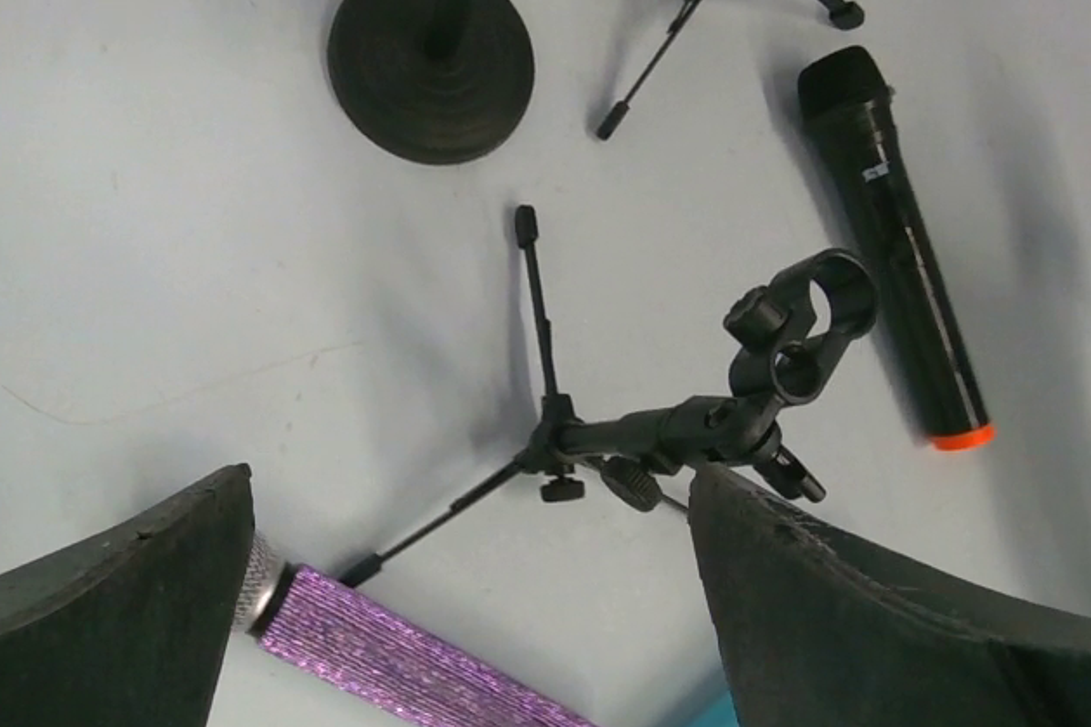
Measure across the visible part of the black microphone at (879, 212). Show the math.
Real size: about 23.8 cm
Edges: (832, 56), (951, 450)
Apparent size = sqrt((951 - 832)^2 + (450 - 56)^2) = 412 px
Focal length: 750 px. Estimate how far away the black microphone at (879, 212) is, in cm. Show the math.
Depth = focal length * real size / apparent size = 750 * 23.8 / 412 = 43.3 cm
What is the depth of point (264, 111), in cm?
37.6
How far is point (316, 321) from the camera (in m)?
0.37
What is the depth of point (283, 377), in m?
0.37
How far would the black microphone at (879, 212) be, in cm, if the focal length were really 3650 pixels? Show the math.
Depth = focal length * real size / apparent size = 3650 * 23.8 / 412 = 210.8 cm
